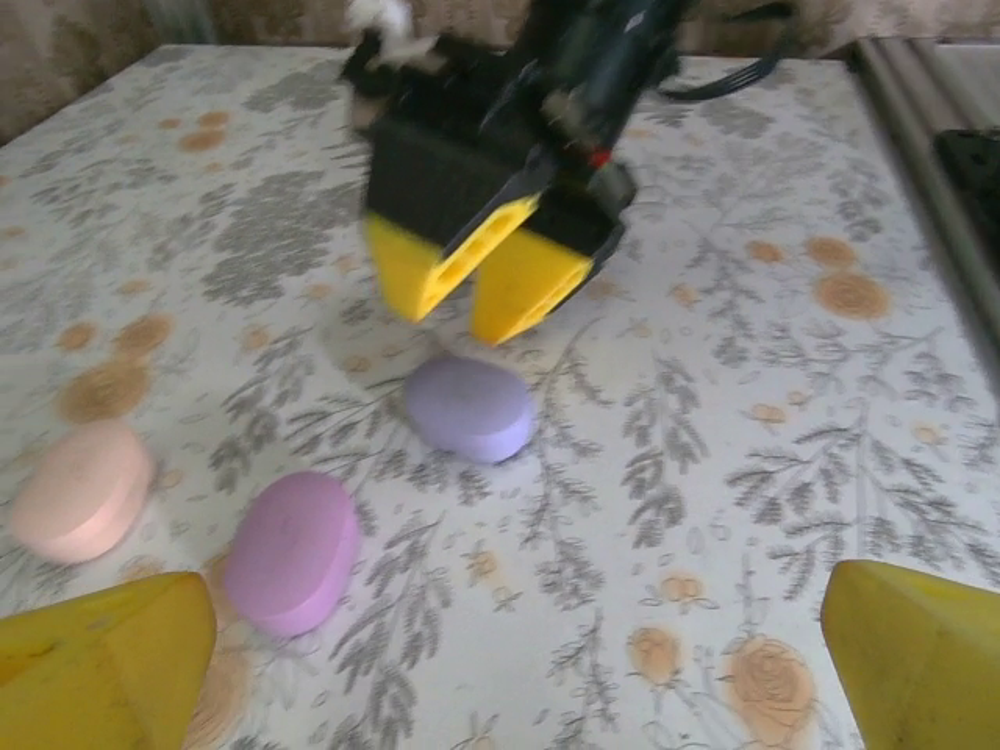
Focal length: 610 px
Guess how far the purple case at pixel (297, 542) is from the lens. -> 8.6 inches
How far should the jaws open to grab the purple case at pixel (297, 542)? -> 1.8 inches
